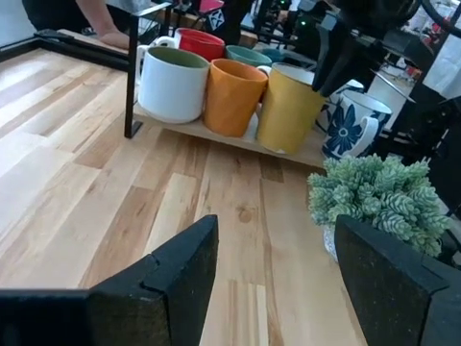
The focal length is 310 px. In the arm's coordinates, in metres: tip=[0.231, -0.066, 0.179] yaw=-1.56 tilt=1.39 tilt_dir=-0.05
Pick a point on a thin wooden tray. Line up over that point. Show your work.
Thin wooden tray: at (230, 137)
Spot straight below the gripper: below the picture
Gap right in the picture ≈ -0.006 m
Gap up in the picture ≈ 0.376 m
Picture right, in the arm's axes = (cos(yaw), sin(yaw)) = (cos(-1.56), sin(-1.56)) = (0.011, -1.000)
Picture up, in the arm's axes = (-sin(yaw), cos(yaw)) = (1.000, 0.011)
Move = gap right × picture right + gap up × picture up = -0.006 × (0.011, -1.000) + 0.376 × (1.000, 0.011) = (0.376, 0.010) m
New position = tip + move = (0.231, -0.066) + (0.376, 0.010) = (0.607, -0.056) m
Distance to move = √(0.376² + 0.010²) = 0.376 m
Lined up to begin with (within 0.02 m)? 0.376 ≥ 0.02, so no
